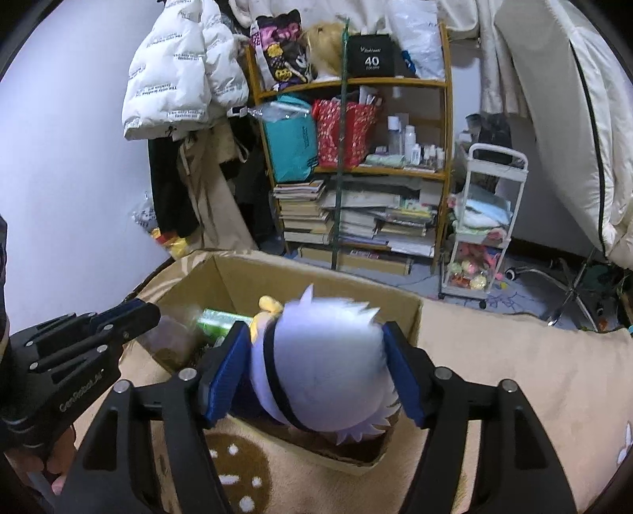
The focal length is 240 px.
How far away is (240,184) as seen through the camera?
3.391 feet

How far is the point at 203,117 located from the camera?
23.87 inches

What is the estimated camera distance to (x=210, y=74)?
0.570m

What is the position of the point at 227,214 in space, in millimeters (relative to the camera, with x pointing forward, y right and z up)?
(1005, -384, 208)

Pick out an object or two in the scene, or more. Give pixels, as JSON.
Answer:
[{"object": "cardboard box", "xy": [317, 287]}, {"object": "patterned beige blanket", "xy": [550, 375]}]

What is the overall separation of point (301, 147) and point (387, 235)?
0.481 meters

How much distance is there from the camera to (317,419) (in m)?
0.089

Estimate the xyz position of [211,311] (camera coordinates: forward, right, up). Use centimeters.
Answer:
(27.2, -12.6, -5.9)

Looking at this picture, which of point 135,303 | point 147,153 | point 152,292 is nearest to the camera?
point 135,303

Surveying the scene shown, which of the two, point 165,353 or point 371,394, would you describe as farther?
point 165,353

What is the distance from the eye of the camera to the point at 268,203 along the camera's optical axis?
3.506 feet

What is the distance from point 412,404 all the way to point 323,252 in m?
1.021

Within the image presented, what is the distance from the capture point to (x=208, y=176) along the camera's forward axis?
900 millimetres

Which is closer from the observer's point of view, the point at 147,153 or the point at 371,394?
the point at 371,394

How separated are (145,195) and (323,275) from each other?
3.758ft

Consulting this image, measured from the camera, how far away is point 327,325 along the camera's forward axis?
0.097 metres

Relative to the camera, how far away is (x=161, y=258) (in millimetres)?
1134

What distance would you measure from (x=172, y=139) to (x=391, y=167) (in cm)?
83.1
